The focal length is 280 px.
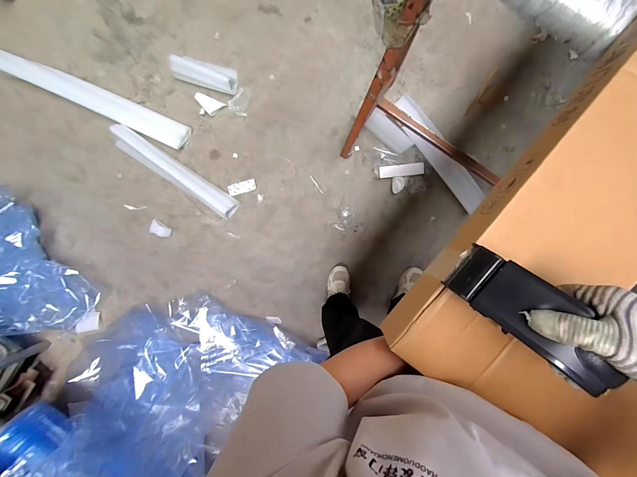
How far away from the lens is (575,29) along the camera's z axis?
0.386 metres

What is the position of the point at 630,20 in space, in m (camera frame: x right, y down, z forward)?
(0.405, -0.283, 0.363)

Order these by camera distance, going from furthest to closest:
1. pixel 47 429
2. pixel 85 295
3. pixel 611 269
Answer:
pixel 85 295 → pixel 47 429 → pixel 611 269

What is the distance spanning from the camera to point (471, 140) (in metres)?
1.230

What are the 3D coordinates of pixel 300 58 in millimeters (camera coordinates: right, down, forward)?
(-79, -788, 1221)

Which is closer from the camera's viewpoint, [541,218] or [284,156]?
[541,218]

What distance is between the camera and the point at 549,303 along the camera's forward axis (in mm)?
255

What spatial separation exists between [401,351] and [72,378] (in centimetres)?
157.2

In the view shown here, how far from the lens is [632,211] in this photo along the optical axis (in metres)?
0.318

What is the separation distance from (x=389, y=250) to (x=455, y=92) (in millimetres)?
730

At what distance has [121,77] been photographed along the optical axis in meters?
1.234

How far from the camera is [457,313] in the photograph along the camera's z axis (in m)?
0.339

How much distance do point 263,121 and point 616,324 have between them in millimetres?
1237

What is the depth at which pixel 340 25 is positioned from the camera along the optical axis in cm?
120.4

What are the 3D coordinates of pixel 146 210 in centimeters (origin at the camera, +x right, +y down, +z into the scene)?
(-79.5, -12.8, 129.4)

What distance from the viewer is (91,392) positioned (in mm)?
1276

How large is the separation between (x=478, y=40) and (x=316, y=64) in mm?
711

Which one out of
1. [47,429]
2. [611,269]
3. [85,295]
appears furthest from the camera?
[85,295]

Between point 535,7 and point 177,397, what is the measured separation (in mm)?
1669

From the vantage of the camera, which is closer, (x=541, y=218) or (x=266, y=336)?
(x=541, y=218)

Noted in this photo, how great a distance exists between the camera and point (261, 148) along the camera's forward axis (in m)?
1.236

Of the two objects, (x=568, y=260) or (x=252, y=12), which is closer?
(x=568, y=260)

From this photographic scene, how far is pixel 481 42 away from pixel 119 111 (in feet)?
5.220
